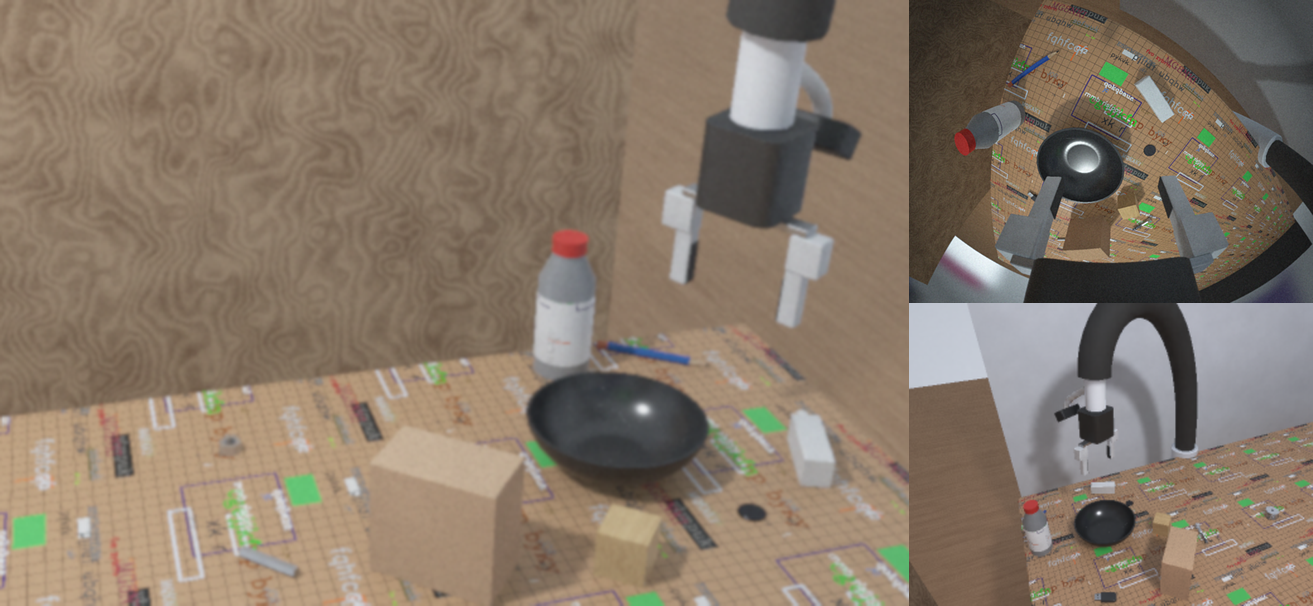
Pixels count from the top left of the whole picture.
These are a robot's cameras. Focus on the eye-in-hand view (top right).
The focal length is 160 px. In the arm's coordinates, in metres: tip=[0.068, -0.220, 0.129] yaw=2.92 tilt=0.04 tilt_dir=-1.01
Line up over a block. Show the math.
Block: pixel (1154, 98)
Going straight down, the gripper lands at: (1113, 126)
Offset right in the picture ≈ 0.056 m
Offset up in the picture ≈ 0.051 m
Picture right, in the arm's axes = (cos(yaw), sin(yaw)) = (cos(2.92), sin(2.92)) = (-0.976, 0.220)
Picture up, in the arm's axes = (-sin(yaw), cos(yaw)) = (-0.220, -0.976)
Move = offset right × picture right + offset up × picture up = 0.056 × (-0.976, 0.220) + 0.051 × (-0.220, -0.976) = (-0.066, -0.037) m
Target = tip + move = (0.068, -0.220) + (-0.066, -0.037) = (0.002, -0.257) m
Distance to move = √((-0.066)² + (-0.037)²) = 0.076 m
Lined up before the move (within 0.02 m)? 0.076 ≥ 0.02, so no
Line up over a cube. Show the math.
Cube: pixel (1128, 206)
Going straight down, the gripper lands at: (1113, 126)
Offset right in the picture ≈ 0.030 m
Offset up in the picture ≈ -0.142 m
Picture right, in the arm's axes = (cos(yaw), sin(yaw)) = (cos(2.92), sin(2.92)) = (-0.976, 0.220)
Picture up, in the arm's axes = (-sin(yaw), cos(yaw)) = (-0.220, -0.976)
Move = offset right × picture right + offset up × picture up = 0.030 × (-0.976, 0.220) + (-0.142) × (-0.220, -0.976) = (0.002, 0.145) m
Target = tip + move = (0.068, -0.220) + (0.002, 0.145) = (0.070, -0.075) m
Distance to move = √(0.002² + 0.145²) = 0.145 m
Lined up before the move (within 0.02 m)? 0.145 ≥ 0.02, so no
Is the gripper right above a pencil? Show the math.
Pencil: pixel (1031, 68)
Going straight down, the gripper lands at: (1113, 126)
Offset right in the picture ≈ -0.125 m
Offset up in the picture ≈ 0.102 m
Picture right, in the arm's axes = (cos(yaw), sin(yaw)) = (cos(2.92), sin(2.92)) = (-0.976, 0.220)
Picture up, in the arm's axes = (-sin(yaw), cos(yaw)) = (-0.220, -0.976)
Move = offset right × picture right + offset up × picture up = -0.125 × (-0.976, 0.220) + 0.102 × (-0.220, -0.976) = (0.100, -0.127) m
Target = tip + move = (0.068, -0.220) + (0.100, -0.127) = (0.168, -0.347) m
Distance to move = √(0.100² + (-0.127)²) = 0.162 m
Lined up (within 0.02 m)? 0.162 ≥ 0.02, so no
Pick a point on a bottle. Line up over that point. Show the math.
Bottle: pixel (989, 127)
Going straight down, the gripper lands at: (1113, 126)
Offset right in the picture ≈ -0.153 m
Offset up in the picture ≈ 0.035 m
Picture right, in the arm's axes = (cos(yaw), sin(yaw)) = (cos(2.92), sin(2.92)) = (-0.976, 0.220)
Picture up, in the arm's axes = (-sin(yaw), cos(yaw)) = (-0.220, -0.976)
Move = offset right × picture right + offset up × picture up = -0.153 × (-0.976, 0.220) + 0.035 × (-0.220, -0.976) = (0.142, -0.068) m
Target = tip + move = (0.068, -0.220) + (0.142, -0.068) = (0.210, -0.288) m
Distance to move = √(0.142² + (-0.068)²) = 0.157 m
Lined up before the move (within 0.02 m)? 0.157 ≥ 0.02, so no
